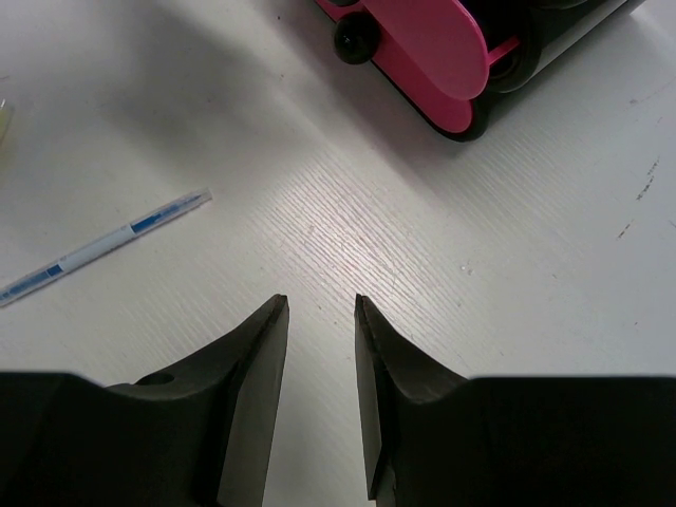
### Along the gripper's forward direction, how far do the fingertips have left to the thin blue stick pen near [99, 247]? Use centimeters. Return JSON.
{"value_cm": 8.7}

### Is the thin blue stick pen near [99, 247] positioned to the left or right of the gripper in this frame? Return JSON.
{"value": "left"}

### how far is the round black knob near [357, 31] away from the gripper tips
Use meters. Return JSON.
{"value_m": 0.186}

